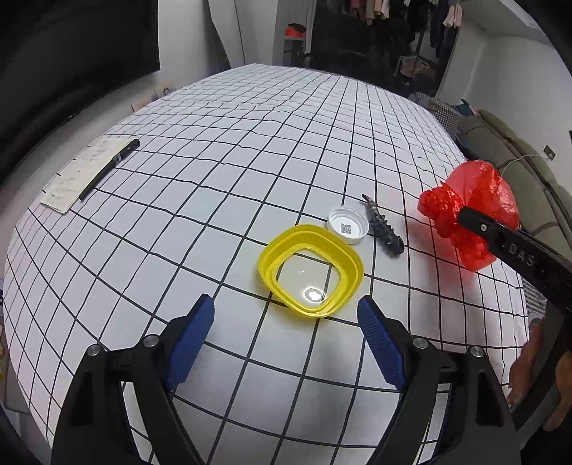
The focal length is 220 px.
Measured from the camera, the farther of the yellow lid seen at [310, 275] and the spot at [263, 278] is the yellow lid seen at [310, 275].
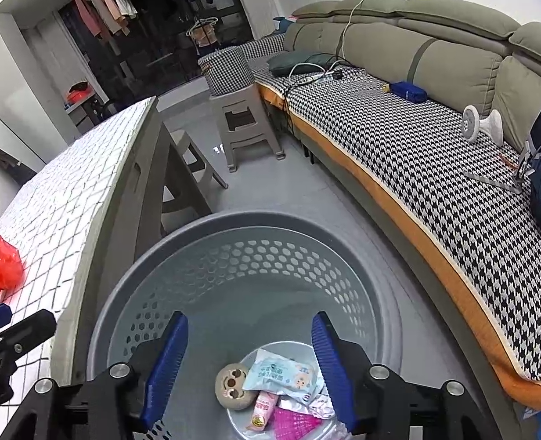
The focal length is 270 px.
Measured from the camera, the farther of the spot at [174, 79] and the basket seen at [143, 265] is the spot at [174, 79].
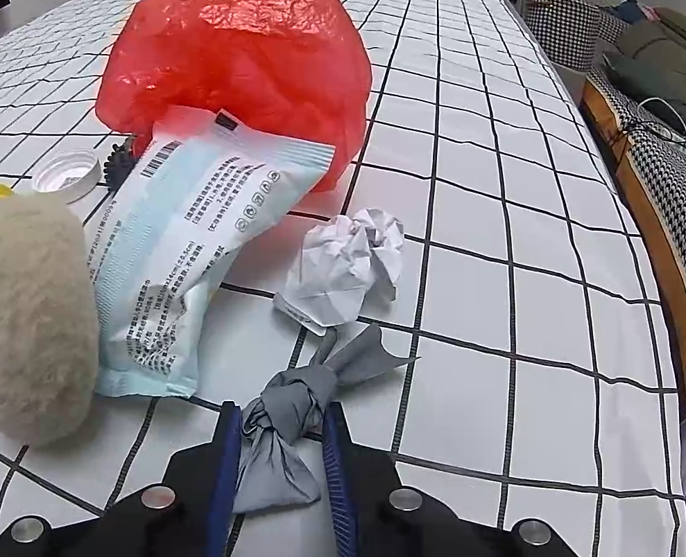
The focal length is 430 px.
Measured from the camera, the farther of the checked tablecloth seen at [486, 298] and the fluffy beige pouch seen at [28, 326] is the checked tablecloth.
